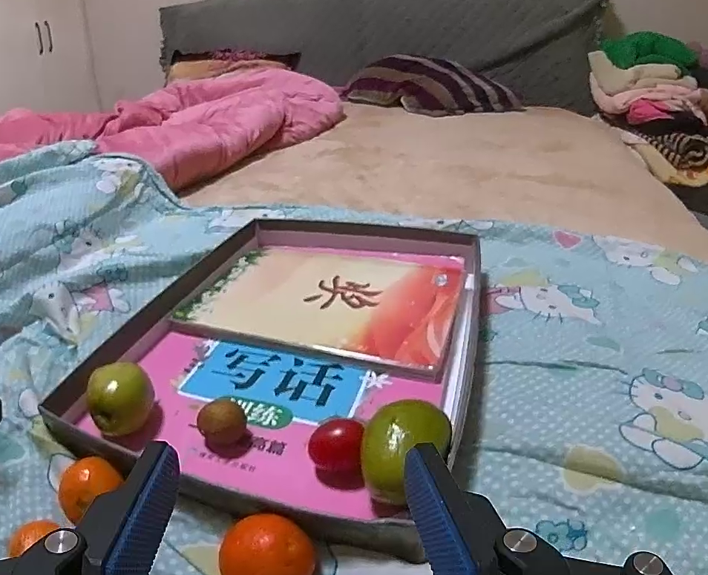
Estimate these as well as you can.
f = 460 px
Q: Checking: how far is the small brown fruit at pixel (221, 421) from my camera right now? No need to be exact. Tell me briefly.
A: Estimated at 22 centimetres.
Q: Let me know the depth of the spot at (570, 524). No need to be exact. Tell me briefly.
A: That's 17 centimetres.
Q: Tell me whether the spot at (274, 90) is closer to the camera than the shallow box at pixel (461, 409).
A: nope
Q: Depth reading at the red tomato at pixel (335, 443)? No need to be exact. Tell me briefly.
A: The camera is 21 centimetres from the red tomato at pixel (335, 443).
Q: The spot at (258, 12) vs the spot at (465, 142), which is nearer the lens? Tell me briefly.
A: Pretty sure it's the spot at (465, 142).
